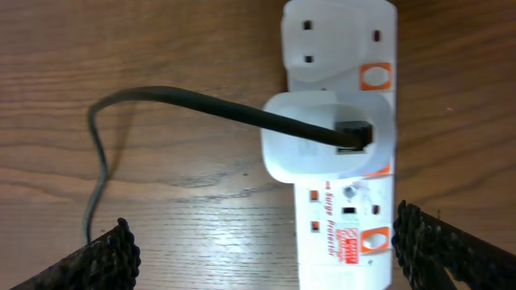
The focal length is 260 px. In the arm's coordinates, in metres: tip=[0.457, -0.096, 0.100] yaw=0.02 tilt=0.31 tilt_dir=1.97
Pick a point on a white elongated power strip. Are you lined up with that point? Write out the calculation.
White elongated power strip: at (339, 31)
Spot straight below the gripper: (273, 169)
Error right in the picture ~ 0.040 m
Error up in the picture ~ 0.092 m
Picture right, in the arm's axes = (cos(yaw), sin(yaw)) = (cos(0.02), sin(0.02)) = (1.000, 0.020)
Picture up, in the arm's axes = (-sin(yaw), cos(yaw)) = (-0.020, 1.000)
Move = error right * picture right + error up * picture up = 0.040 * (1.000, 0.020) + 0.092 * (-0.020, 1.000) = (0.038, 0.093) m
Target = tip + move = (0.457, -0.096) + (0.038, 0.093) = (0.495, -0.003) m
Length of the move = sqrt(0.038**2 + 0.093**2) = 0.100 m
Lined up (within 0.02 m)? 0.100 >= 0.02, so no
